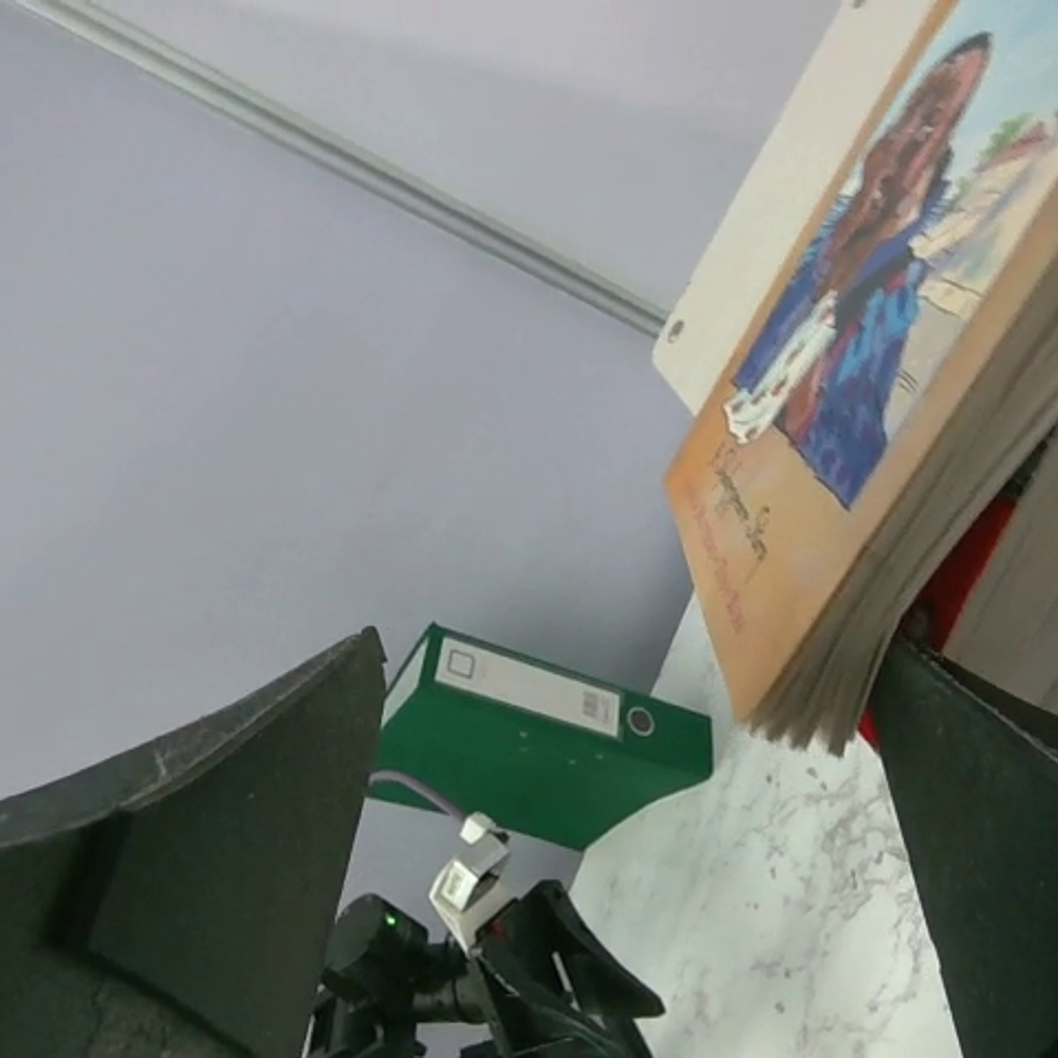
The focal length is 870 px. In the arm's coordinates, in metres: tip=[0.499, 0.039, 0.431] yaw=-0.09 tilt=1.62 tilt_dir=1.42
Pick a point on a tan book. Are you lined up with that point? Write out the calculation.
Tan book: pixel (1052, 148)
Spot straight below the gripper: (725, 689)
Error right in the picture ≈ 0.093 m
Error up in the picture ≈ 0.047 m
Picture right, in the arm's axes = (cos(yaw), sin(yaw)) = (cos(-0.09), sin(-0.09)) = (0.996, -0.090)
Picture up, in the arm's axes = (-sin(yaw), cos(yaw)) = (0.090, 0.996)
Move = error right * picture right + error up * picture up = 0.093 * (0.996, -0.090) + 0.047 * (0.090, 0.996) = (0.097, 0.038) m
New position = tip + move = (0.499, 0.039) + (0.097, 0.038) = (0.596, 0.077) m
Length of the move = sqrt(0.097^2 + 0.038^2) = 0.104 m
Lined up (within 0.02 m)? 0.104 >= 0.02, so no
